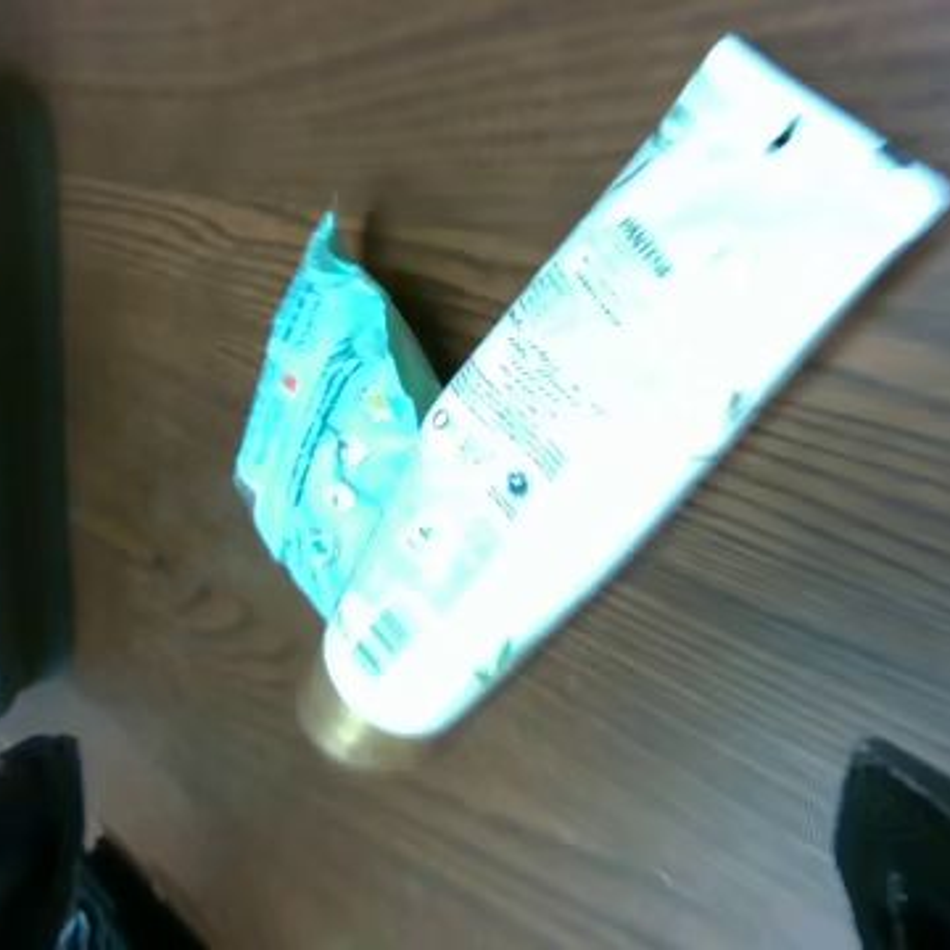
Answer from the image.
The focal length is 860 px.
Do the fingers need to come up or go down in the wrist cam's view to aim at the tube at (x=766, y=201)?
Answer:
up
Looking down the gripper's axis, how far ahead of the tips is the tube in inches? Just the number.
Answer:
3.7
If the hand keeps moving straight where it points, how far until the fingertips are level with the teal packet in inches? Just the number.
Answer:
6.3
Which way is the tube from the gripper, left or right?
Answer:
right
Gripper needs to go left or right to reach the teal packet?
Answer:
left
